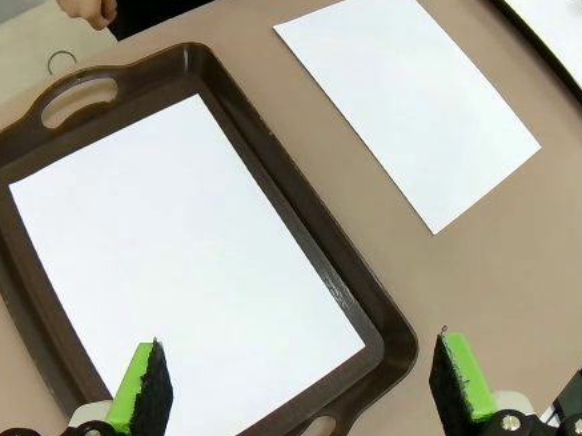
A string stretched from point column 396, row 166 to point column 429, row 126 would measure 7.3 cm.
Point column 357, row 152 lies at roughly 49.5 cm from the camera.
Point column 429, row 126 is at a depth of 52.5 cm.
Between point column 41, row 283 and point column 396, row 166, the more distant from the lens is point column 396, row 166.
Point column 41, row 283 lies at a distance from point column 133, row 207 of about 11.0 cm.
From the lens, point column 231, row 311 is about 41.3 cm away.
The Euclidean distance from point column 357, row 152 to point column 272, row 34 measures 17.2 cm.
